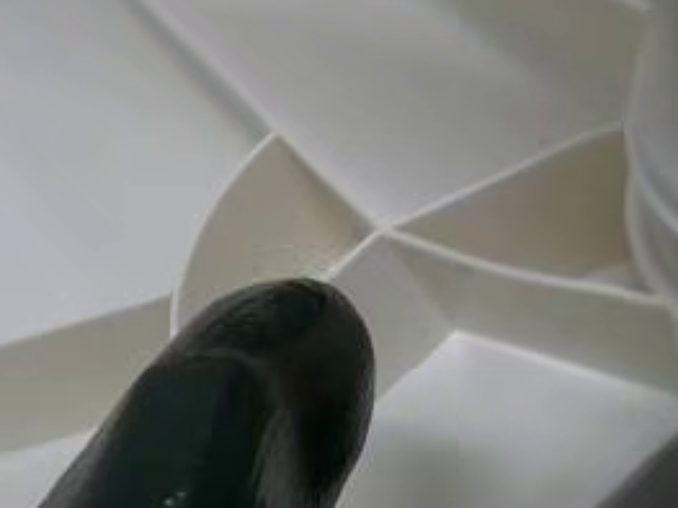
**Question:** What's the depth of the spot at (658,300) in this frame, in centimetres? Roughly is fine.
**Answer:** Approximately 13 cm.

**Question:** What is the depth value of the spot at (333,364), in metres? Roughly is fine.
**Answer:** Approximately 0.09 m.

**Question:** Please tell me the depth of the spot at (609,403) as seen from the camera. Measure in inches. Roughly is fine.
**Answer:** Approximately 5 in.

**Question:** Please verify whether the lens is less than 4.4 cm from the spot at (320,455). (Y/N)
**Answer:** N.

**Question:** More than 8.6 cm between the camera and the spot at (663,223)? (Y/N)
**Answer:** Y.

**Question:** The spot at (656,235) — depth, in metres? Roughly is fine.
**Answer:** Approximately 0.12 m.

